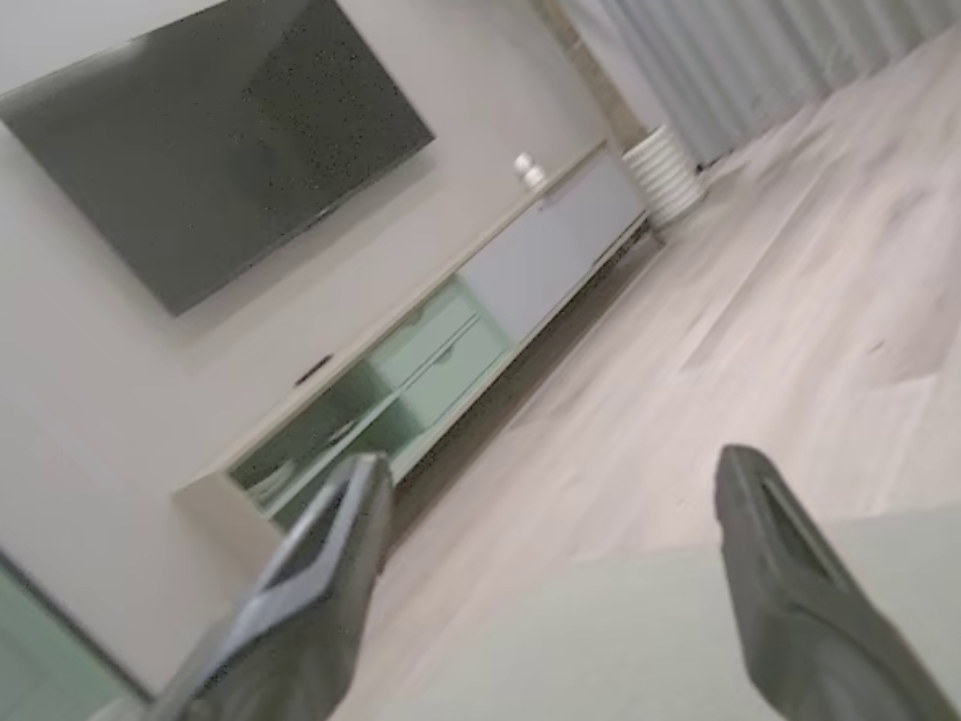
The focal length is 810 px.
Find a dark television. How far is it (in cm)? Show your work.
Position in the image: (211, 131)
Edge pixels: (151, 33), (292, 236)
Span in the image = sqrt((292 - 151)^2 + (236 - 33)^2) = 247 px
Real span: about 71.0 cm
Distance = focal length * real span / span in the image = 810 * 71.0 / 247 = 232.8 cm
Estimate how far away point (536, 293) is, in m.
2.795
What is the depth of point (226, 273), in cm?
238.6
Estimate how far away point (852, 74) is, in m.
3.605
